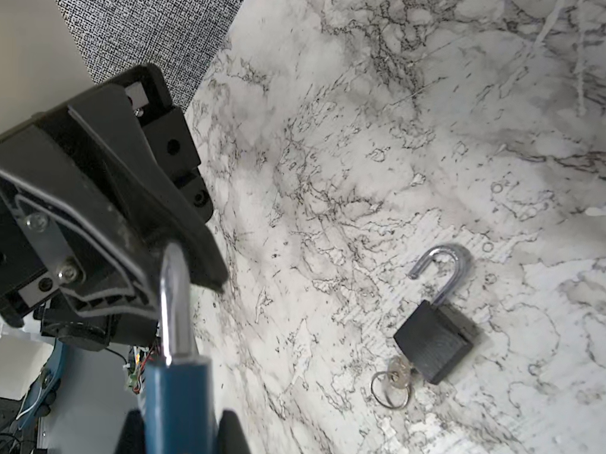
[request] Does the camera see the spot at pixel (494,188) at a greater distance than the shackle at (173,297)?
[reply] Yes.
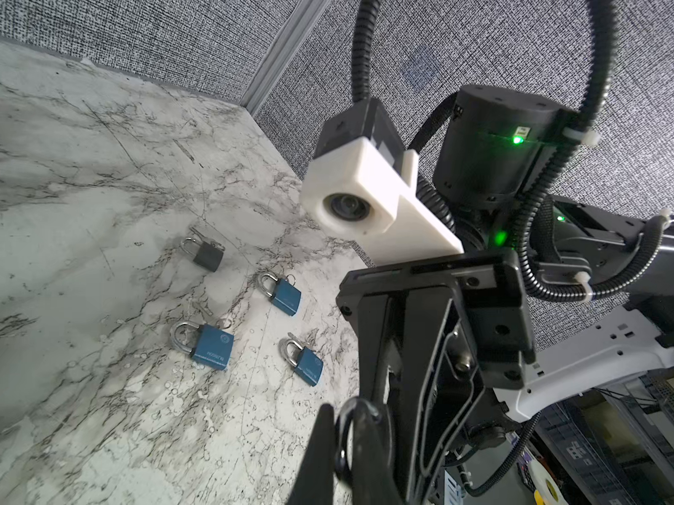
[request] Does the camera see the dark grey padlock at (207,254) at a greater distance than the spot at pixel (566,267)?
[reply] Yes.
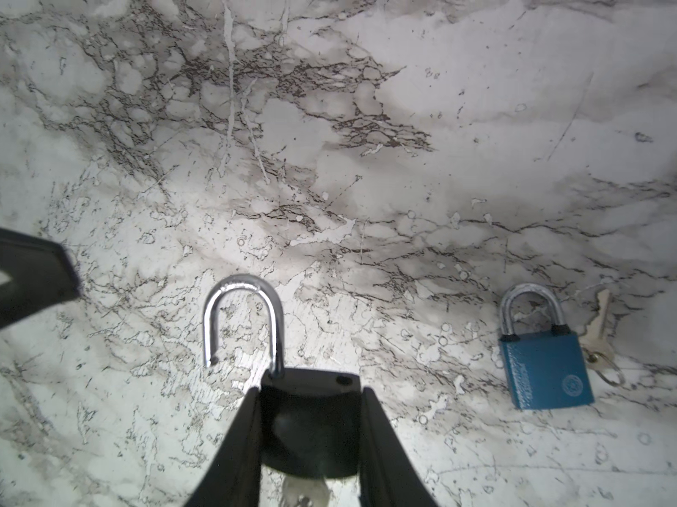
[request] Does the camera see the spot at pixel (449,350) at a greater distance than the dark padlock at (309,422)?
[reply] Yes.
